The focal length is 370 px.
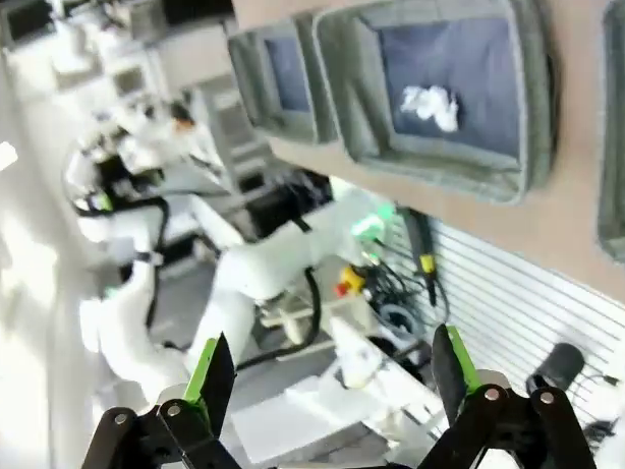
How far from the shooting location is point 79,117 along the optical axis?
4962 mm

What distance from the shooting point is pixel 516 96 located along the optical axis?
1.108 ft

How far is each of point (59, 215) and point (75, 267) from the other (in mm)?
1040

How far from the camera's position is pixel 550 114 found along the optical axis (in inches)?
11.48

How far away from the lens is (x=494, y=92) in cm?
36.0

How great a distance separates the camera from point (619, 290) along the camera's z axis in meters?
0.31

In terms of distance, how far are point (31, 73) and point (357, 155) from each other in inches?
254.43

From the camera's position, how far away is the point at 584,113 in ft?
0.92

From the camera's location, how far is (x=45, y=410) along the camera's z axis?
6.668 ft

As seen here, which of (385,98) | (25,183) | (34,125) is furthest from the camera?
(34,125)

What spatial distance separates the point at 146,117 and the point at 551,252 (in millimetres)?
1826

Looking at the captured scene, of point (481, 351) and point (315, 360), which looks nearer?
point (481, 351)

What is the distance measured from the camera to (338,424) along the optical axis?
907 millimetres

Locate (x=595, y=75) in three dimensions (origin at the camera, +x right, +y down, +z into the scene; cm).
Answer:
(26.3, -15.0, 25.2)

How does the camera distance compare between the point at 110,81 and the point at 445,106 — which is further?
the point at 110,81

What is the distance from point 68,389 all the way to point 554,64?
145.49 inches

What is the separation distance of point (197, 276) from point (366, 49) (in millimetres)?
5291

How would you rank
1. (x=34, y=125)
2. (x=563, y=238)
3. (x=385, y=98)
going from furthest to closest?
(x=34, y=125) > (x=385, y=98) > (x=563, y=238)

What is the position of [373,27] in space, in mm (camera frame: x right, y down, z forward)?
(84, -288, 461)

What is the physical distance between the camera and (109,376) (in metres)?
3.69

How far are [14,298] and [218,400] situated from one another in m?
3.52

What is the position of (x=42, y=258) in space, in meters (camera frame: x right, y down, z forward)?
(-3.181, 0.265, 3.580)
